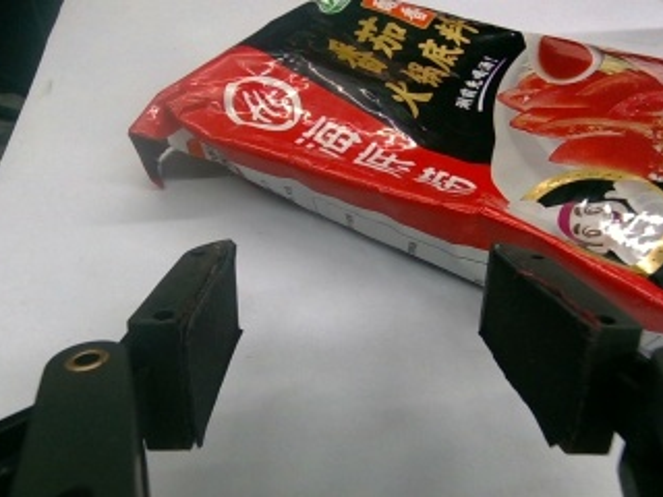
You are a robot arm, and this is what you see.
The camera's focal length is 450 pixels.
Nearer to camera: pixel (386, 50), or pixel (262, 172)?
Pixel (262, 172), I think.
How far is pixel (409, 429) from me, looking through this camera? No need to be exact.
114 millimeters or so.
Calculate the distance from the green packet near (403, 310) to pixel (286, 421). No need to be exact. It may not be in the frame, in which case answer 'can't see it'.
can't see it
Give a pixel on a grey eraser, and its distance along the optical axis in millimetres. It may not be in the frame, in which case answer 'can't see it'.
can't see it
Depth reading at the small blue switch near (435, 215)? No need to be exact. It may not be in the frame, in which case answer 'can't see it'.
can't see it
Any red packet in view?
yes
